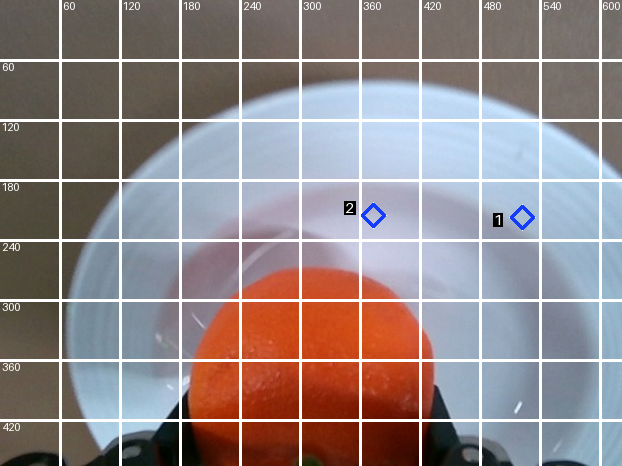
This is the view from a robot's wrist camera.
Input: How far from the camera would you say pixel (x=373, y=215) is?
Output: About 16.6 centimeters.
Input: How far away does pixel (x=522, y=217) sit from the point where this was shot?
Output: About 15.1 centimeters.
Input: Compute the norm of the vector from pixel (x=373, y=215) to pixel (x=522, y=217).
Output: About 4.9 centimeters.
